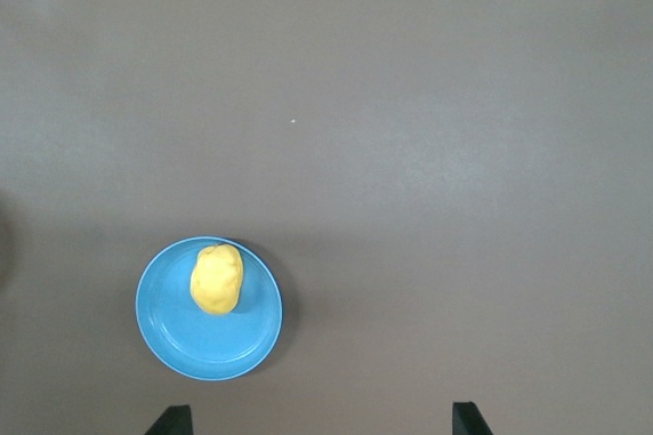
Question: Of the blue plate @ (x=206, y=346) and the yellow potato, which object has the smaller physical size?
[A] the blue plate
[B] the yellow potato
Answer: [B] the yellow potato

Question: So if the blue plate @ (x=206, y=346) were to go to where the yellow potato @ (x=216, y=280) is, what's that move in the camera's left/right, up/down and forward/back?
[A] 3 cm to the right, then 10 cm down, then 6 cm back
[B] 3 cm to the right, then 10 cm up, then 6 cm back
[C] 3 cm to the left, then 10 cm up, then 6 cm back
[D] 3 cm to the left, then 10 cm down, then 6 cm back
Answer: [B] 3 cm to the right, then 10 cm up, then 6 cm back

